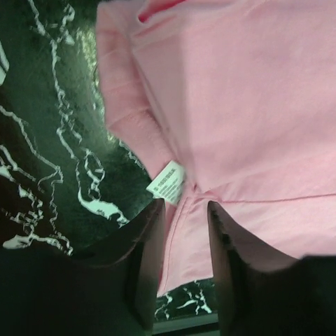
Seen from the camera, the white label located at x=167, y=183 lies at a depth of 7.8 in.
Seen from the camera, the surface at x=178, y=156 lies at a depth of 6.8 in.
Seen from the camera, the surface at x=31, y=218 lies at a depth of 8.5 in.
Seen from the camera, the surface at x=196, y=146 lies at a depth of 6.6 in.
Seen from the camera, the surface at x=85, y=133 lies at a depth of 7.1 in.
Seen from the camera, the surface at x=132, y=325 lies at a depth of 3.1 in.
